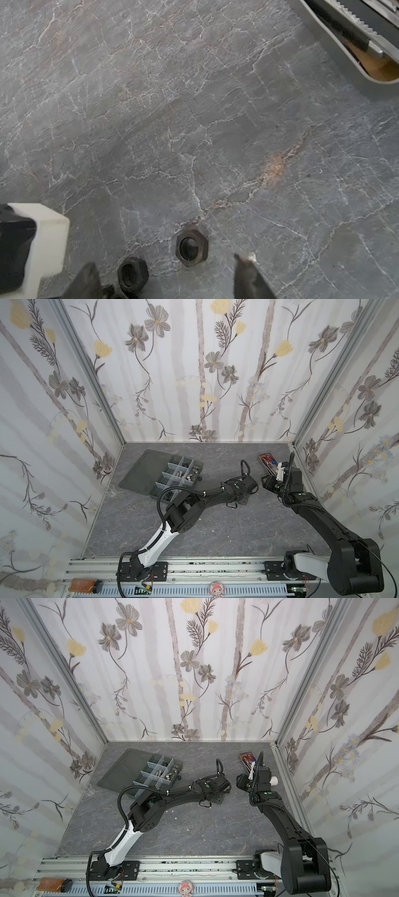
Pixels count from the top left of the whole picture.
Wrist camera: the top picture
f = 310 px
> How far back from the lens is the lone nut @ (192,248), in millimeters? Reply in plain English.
The z-distance from the camera to the lone nut @ (192,248) is 238mm.
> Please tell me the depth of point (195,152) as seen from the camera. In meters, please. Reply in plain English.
The distance from the camera to point (195,152) is 0.252m.
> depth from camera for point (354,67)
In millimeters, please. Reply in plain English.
The distance between the lens and point (354,67) is 197mm.
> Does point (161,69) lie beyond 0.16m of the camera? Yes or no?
yes
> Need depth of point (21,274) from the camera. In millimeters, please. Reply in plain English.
Point (21,274) is at a depth of 142mm.
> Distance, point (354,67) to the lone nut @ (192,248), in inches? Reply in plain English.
The actual distance between point (354,67) and the lone nut @ (192,248) is close to 6.2in.
